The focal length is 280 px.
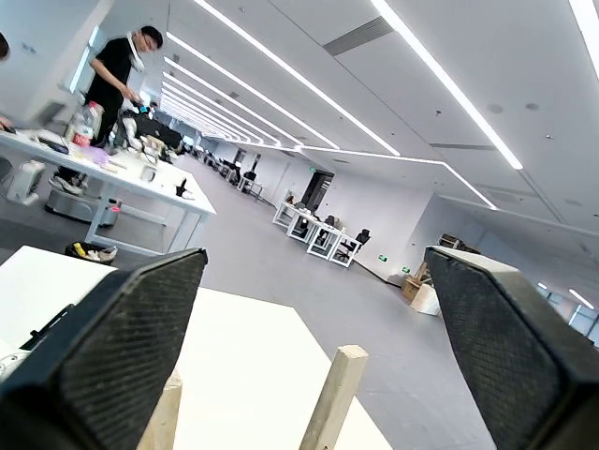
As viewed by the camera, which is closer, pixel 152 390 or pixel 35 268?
pixel 152 390

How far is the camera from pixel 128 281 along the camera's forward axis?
6.3cm

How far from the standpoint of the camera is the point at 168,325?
0.08m

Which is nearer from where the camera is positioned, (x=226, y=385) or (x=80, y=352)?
(x=80, y=352)

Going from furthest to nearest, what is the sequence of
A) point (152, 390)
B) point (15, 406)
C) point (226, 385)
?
1. point (226, 385)
2. point (152, 390)
3. point (15, 406)

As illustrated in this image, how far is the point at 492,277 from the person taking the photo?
6.6 centimetres

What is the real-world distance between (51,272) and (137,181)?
1.32m

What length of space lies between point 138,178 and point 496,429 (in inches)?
81.76

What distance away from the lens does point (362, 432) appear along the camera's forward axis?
0.55 meters

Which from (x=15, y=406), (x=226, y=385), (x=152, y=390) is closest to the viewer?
(x=15, y=406)

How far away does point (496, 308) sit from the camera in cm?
6.3

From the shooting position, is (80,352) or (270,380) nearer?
(80,352)

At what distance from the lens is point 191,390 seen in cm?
46.1

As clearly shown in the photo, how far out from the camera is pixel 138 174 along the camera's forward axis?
187.1 cm

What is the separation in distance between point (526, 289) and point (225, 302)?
0.80 meters

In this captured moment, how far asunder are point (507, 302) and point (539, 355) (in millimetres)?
12

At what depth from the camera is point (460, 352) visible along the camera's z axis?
7.8 centimetres

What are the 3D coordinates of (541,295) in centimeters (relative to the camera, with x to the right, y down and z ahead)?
(4.9, 1.2, 6.0)

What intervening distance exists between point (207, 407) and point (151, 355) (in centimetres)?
45.5

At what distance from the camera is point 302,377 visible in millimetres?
628

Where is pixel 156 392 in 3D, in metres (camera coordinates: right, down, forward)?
(-0.039, 0.039, 0.073)

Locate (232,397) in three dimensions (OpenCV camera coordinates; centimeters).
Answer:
(-13.4, 26.9, 48.3)

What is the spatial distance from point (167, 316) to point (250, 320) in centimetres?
72.0
